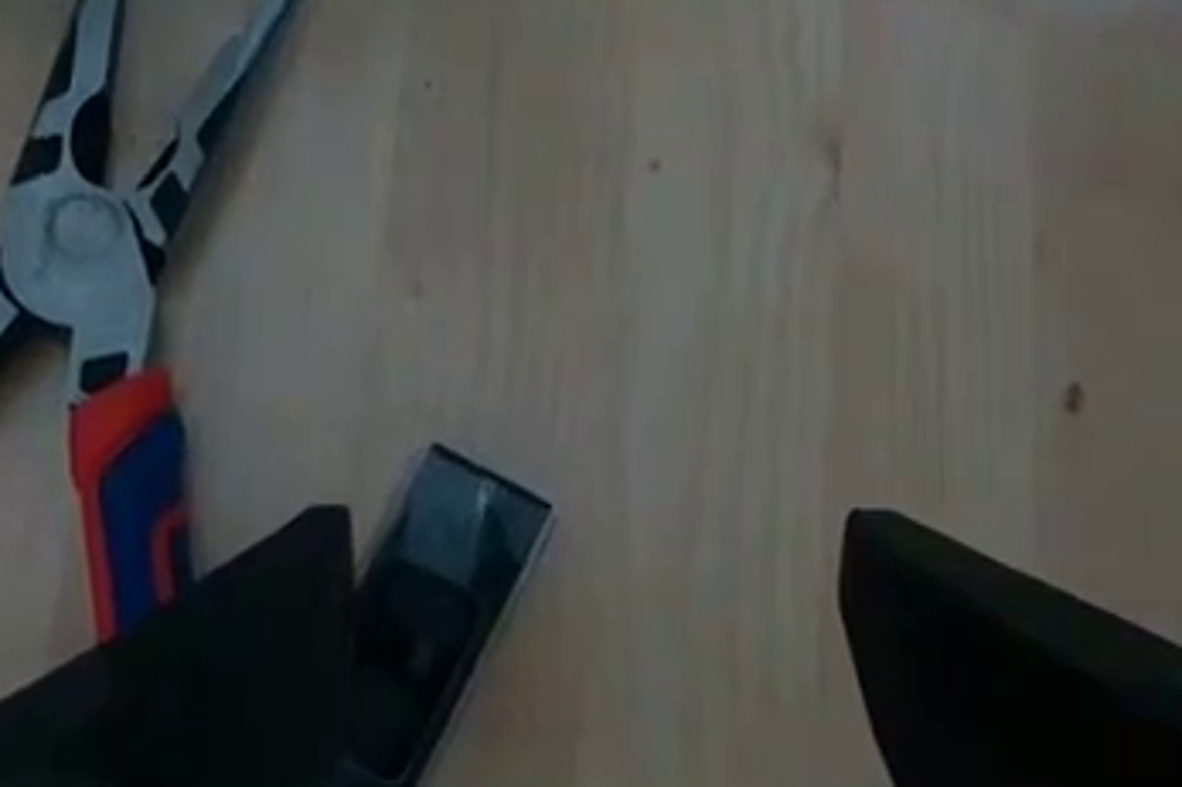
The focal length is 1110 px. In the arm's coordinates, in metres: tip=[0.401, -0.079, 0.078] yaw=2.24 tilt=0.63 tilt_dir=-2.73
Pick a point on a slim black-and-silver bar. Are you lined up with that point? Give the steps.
Slim black-and-silver bar: pixel (427, 635)
Spot straight below the gripper: (473, 584)
Offset right in the picture ~ -0.008 m
Offset up in the picture ~ -0.008 m
Picture right, in the arm's axes = (cos(yaw), sin(yaw)) = (cos(2.24), sin(2.24)) = (-0.620, 0.784)
Picture up, in the arm's axes = (-sin(yaw), cos(yaw)) = (-0.784, -0.620)
Move = offset right * picture right + offset up * picture up = -0.008 * (-0.620, 0.784) + (-0.008) * (-0.784, -0.620) = (0.011, -0.001) m
Target = tip + move = (0.401, -0.079) + (0.011, -0.001) = (0.412, -0.080) m
Distance to move = sqrt(0.011**2 + (-0.001)**2) = 0.011 m
Lined up (within 0.02 m)? 0.011 < 0.02, so yes
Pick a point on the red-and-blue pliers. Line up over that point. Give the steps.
Red-and-blue pliers: pixel (76, 253)
Spot straight below the gripper: (473, 584)
Offset right in the picture ~ -0.063 m
Offset up in the picture ~ 0.049 m
Picture right, in the arm's axes = (cos(yaw), sin(yaw)) = (cos(2.24), sin(2.24)) = (-0.620, 0.784)
Picture up, in the arm's axes = (-sin(yaw), cos(yaw)) = (-0.784, -0.620)
Move = offset right * picture right + offset up * picture up = -0.063 * (-0.620, 0.784) + 0.049 * (-0.784, -0.620) = (0.001, -0.080) m
Target = tip + move = (0.401, -0.079) + (0.001, -0.080) = (0.402, -0.159) m
Distance to move = sqrt(0.001**2 + (-0.080)**2) = 0.080 m
Lined up before the move (within 0.02 m)? 0.080 >= 0.02, so no
